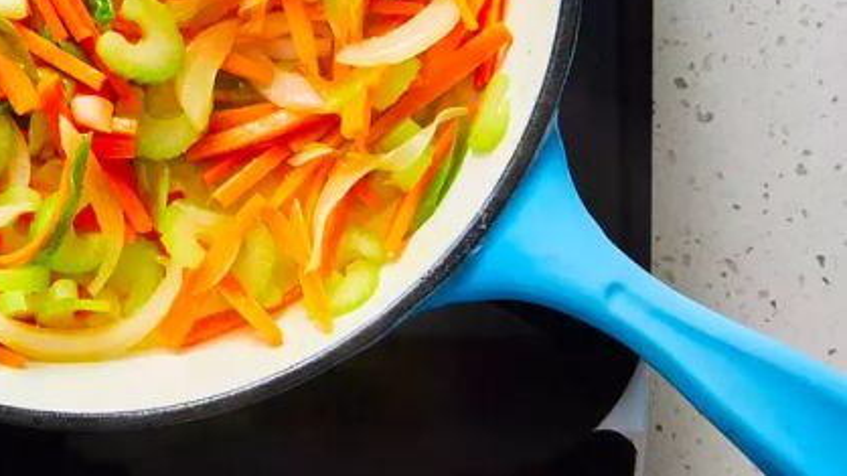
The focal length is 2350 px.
* **range to the sliced white onion @ (86, 337):** 663 mm
* **the spot at pixel (264, 183)–the sliced white onion @ (86, 337) distance:** 67 mm
* **the spot at pixel (315, 209) depth (from camera):** 669 mm
* **the spot at pixel (471, 325) depth:** 696 mm
* **the spot at pixel (264, 183) camera depth:** 674 mm
* **the spot at pixel (155, 288) depth from viewpoint:** 671 mm
* **3D dist the spot at pixel (471, 325) to the spot at pixel (315, 209):** 67 mm
